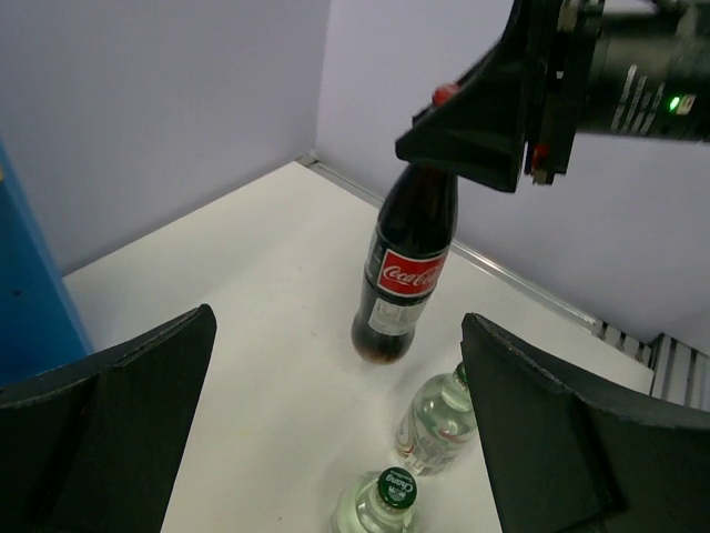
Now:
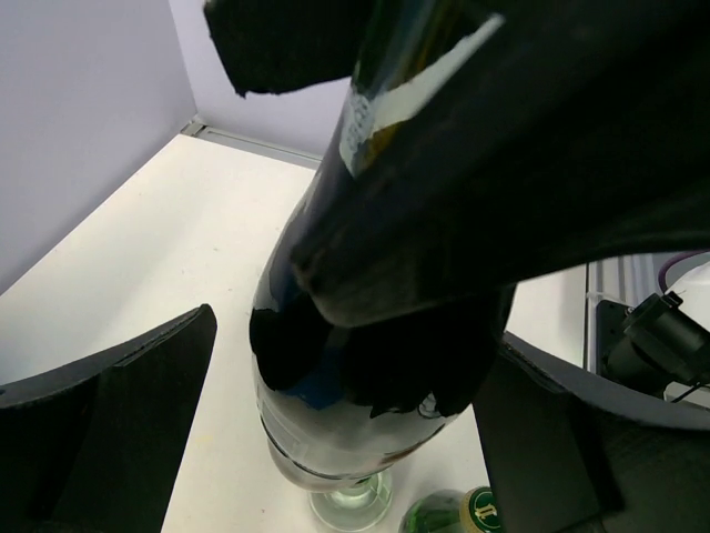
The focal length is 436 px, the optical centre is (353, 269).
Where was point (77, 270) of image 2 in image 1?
[178, 250]
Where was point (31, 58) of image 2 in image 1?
[209, 71]
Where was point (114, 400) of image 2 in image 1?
on the gripper
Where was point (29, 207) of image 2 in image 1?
[160, 186]
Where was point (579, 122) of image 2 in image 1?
moved
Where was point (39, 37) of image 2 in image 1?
[220, 57]
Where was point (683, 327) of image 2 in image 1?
out of view
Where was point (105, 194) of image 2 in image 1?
[219, 194]
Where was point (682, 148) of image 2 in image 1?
out of view
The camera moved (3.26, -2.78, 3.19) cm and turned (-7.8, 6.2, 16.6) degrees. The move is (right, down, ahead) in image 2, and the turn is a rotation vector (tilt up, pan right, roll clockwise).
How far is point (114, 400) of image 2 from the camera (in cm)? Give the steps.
Match in image 1: it moves with the camera, so can't triangulate
Depth ≈ 8.9 cm
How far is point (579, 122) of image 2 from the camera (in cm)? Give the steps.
Match in image 1: it moved, so can't triangulate
Depth ≈ 4.2 cm
